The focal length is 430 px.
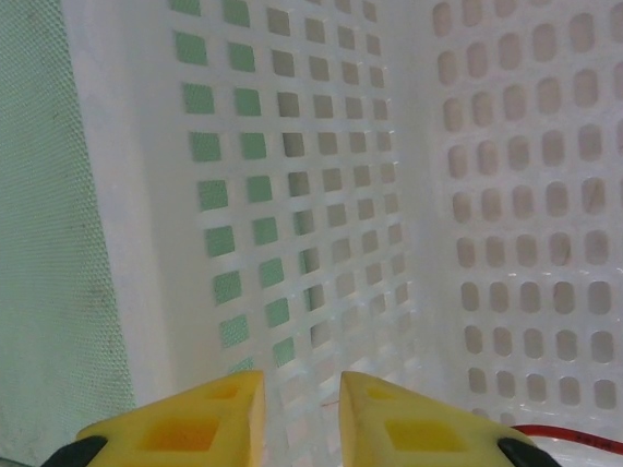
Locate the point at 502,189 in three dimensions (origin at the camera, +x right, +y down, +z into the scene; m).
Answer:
(0.062, -0.014, 0.141)

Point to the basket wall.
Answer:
(277, 194)

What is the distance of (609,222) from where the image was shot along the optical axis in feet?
0.424

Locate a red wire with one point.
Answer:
[576, 440]

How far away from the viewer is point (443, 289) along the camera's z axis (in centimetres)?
15.6

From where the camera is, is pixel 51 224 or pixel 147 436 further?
pixel 51 224

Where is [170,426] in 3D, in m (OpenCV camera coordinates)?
(-0.024, 0.032, 0.070)

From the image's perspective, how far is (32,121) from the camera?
0.387 feet

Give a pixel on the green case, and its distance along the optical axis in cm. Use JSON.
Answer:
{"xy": [25, 250], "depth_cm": 13.4}

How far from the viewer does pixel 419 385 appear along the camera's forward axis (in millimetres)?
161

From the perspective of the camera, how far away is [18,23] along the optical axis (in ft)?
0.370

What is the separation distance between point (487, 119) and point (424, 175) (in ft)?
0.086

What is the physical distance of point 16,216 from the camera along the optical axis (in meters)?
0.133

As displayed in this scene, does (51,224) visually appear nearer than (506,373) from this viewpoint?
Yes

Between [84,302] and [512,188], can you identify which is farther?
[512,188]

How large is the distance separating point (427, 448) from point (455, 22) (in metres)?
0.126

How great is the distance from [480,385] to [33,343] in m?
0.158

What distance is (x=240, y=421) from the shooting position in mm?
68

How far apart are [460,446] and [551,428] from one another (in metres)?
0.106

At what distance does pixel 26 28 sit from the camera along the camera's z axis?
0.111 metres
